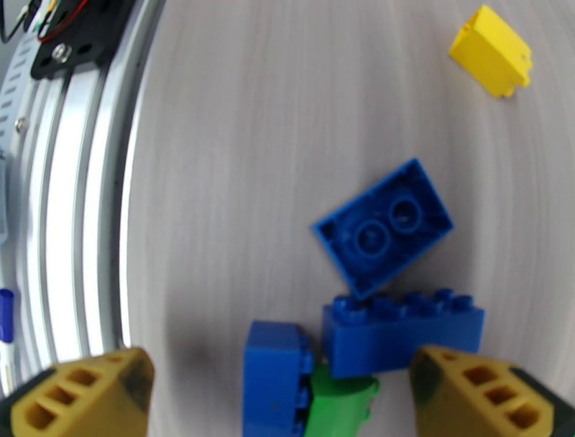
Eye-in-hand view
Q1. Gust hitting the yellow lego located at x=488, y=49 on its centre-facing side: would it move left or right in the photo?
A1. right

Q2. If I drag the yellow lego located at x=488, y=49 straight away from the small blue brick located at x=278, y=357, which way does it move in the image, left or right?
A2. right

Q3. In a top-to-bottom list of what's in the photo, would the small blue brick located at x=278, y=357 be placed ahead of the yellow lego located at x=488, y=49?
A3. no

